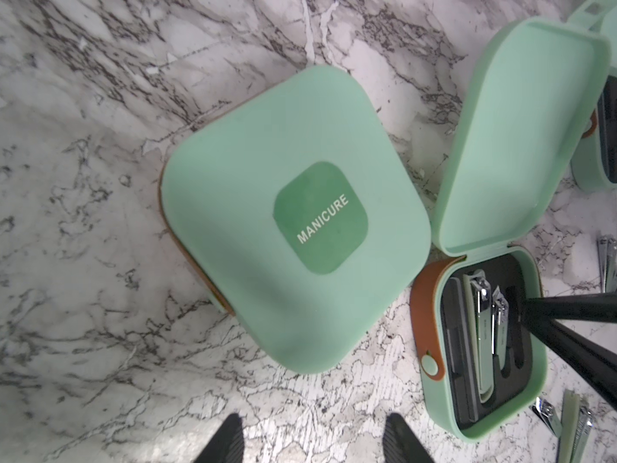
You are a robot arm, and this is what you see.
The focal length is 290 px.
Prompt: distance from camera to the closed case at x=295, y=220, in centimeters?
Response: about 11.8 centimeters

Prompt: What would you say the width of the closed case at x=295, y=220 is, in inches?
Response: about 4.0 inches

